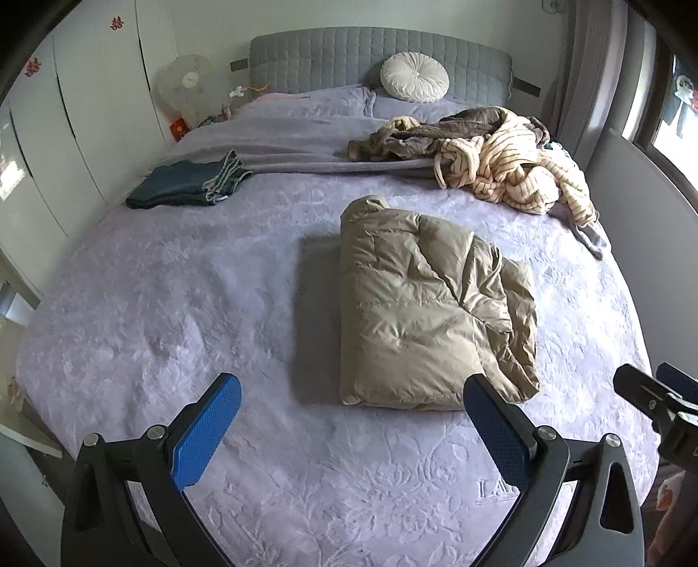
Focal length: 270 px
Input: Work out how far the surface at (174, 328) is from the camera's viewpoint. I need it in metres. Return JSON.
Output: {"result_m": 0.415}
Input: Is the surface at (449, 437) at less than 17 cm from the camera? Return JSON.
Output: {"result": false}
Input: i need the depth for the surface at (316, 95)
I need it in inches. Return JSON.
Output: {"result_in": 45.1}
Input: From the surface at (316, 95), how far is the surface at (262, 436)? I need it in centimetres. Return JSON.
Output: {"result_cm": 152.4}
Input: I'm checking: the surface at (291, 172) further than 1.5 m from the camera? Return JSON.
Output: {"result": false}
